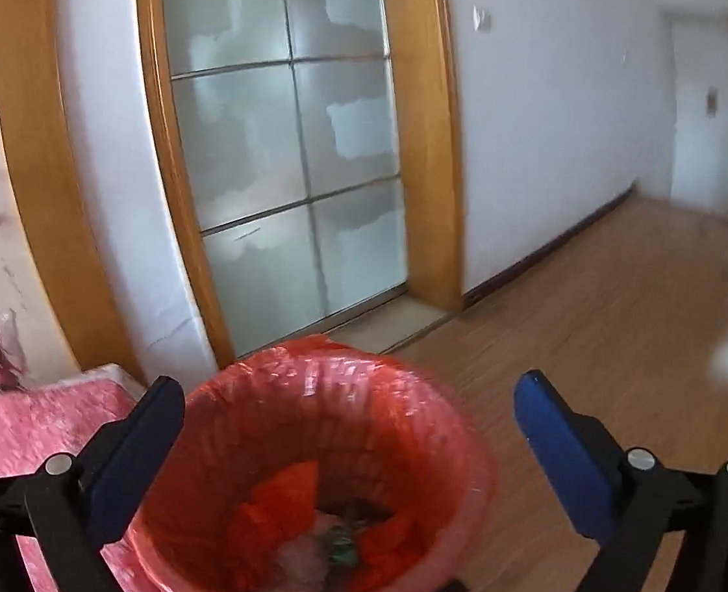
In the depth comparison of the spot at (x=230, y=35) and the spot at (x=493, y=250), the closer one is the spot at (x=230, y=35).
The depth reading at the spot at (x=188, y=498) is two hundred ninety-six millimetres.
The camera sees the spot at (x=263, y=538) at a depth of three hundred twelve millimetres.
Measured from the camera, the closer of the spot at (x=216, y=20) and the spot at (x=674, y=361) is the spot at (x=216, y=20).
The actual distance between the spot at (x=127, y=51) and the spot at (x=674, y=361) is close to two thousand eleven millimetres.
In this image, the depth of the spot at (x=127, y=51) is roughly six hundred forty-eight millimetres.
